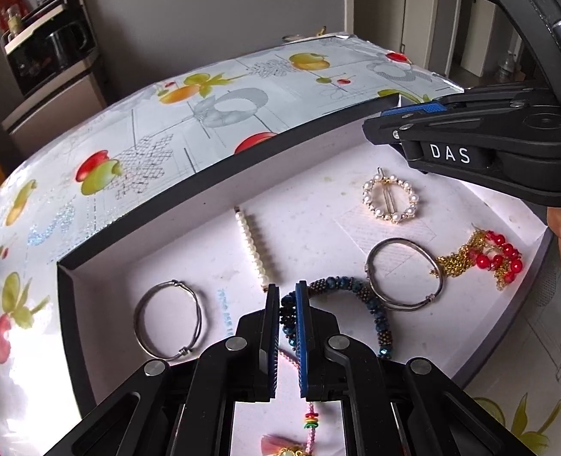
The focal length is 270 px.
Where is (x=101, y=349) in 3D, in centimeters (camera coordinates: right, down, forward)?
(-11.0, 7.3, 12.2)

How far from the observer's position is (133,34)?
0.783m

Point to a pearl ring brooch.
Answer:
[392,201]

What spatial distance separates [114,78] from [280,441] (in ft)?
4.403

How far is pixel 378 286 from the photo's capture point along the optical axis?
0.460 feet

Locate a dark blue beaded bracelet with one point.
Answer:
(357, 291)

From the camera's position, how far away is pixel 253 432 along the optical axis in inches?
4.02

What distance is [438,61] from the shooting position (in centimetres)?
168.2

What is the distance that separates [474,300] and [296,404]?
119 millimetres

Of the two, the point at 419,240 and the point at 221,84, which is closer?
the point at 419,240

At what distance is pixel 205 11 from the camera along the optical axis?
34.02 inches

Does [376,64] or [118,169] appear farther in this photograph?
[376,64]

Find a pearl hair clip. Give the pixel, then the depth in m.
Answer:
[252,244], 0.162 m

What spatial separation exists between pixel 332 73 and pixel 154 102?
256 mm

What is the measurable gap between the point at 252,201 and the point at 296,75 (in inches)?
9.11

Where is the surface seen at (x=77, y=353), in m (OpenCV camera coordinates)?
(-0.111, 0.068, 0.100)

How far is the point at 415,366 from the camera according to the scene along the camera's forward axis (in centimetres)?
6.4

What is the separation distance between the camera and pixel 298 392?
11.3cm

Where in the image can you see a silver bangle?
[168,321]

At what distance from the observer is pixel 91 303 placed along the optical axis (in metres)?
0.140

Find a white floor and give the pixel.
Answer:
[194, 252]

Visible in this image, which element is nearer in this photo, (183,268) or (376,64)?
(183,268)
